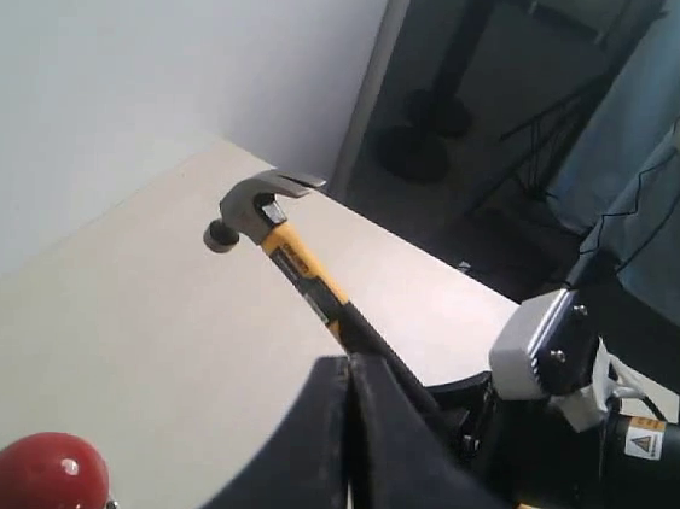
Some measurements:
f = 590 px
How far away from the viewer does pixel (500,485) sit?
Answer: 30.6 cm, roughly.
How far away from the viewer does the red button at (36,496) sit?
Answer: 41.6 cm, roughly.
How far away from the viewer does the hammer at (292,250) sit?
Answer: 36.3 cm, roughly.
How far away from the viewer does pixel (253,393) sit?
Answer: 58.1 cm, roughly.
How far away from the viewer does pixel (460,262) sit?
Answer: 128.8 cm, roughly.
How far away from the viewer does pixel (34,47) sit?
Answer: 49.6 cm, roughly.
